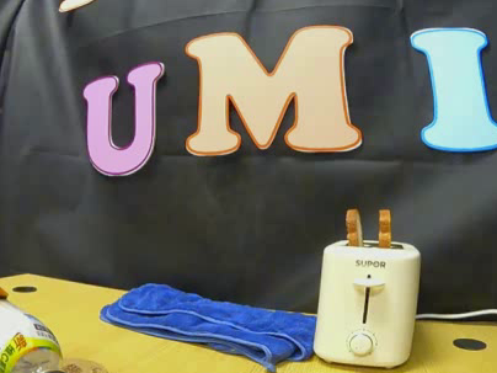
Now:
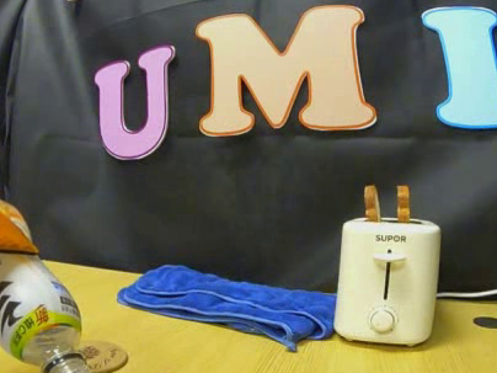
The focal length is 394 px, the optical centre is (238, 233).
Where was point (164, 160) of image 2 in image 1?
[150, 178]
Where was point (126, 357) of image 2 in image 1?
out of view
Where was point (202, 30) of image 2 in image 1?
[192, 48]
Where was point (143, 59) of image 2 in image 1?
[132, 75]
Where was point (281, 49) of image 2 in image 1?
[269, 70]
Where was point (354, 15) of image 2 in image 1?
[343, 36]
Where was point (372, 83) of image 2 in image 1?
[358, 105]
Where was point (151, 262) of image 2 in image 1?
[135, 280]
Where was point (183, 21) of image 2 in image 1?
[174, 38]
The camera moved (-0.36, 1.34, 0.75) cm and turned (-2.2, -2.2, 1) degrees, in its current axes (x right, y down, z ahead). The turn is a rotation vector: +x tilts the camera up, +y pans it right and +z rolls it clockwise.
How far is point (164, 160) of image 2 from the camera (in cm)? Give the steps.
Match in image 1: (150, 178)
Lens distortion: too large to triangulate
Estimated depth: about 92.6 cm
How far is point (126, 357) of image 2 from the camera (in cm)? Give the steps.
Match in image 1: out of view, so can't triangulate
Estimated depth: about 40.5 cm
